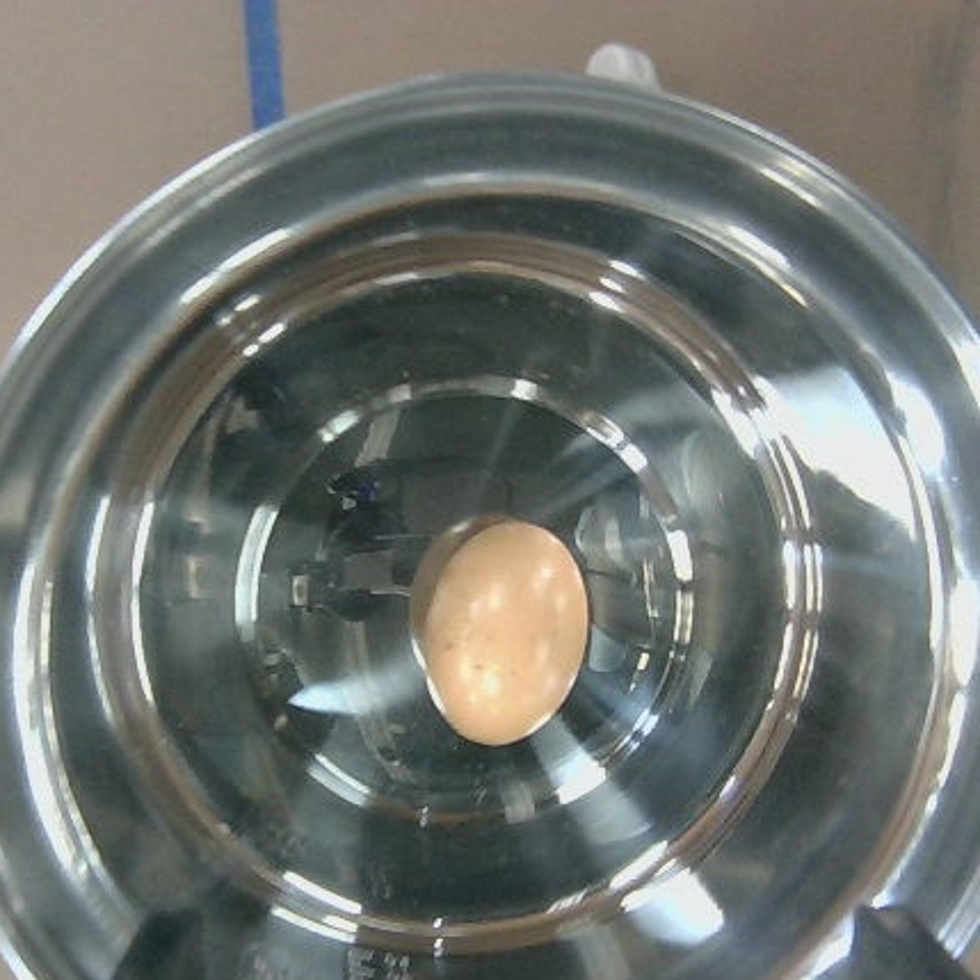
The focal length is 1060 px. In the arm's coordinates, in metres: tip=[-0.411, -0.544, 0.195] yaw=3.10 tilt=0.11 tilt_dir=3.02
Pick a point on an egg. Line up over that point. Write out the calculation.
Egg: pixel (501, 604)
Where the gripper would land: (429, 699)
Gap right in the picture ≈ 0.018 m
Gap up in the picture ≈ 0.030 m
Picture right, in the arm's axes = (cos(yaw), sin(yaw)) = (cos(3.10), sin(3.10)) = (-0.999, 0.042)
Picture up, in the arm's axes = (-sin(yaw), cos(yaw)) = (-0.042, -0.999)
Move = gap right × picture right + gap up × picture up = 0.018 × (-0.999, 0.042) + 0.030 × (-0.042, -0.999) = (-0.019, -0.029) m
New position = tip + move = (-0.411, -0.544) + (-0.019, -0.029) = (-0.430, -0.573) m
Distance to move = √((-0.019)² + (-0.029)²) = 0.035 m
Already lined up (within 0.02 m)? 0.035 ≥ 0.02, so no
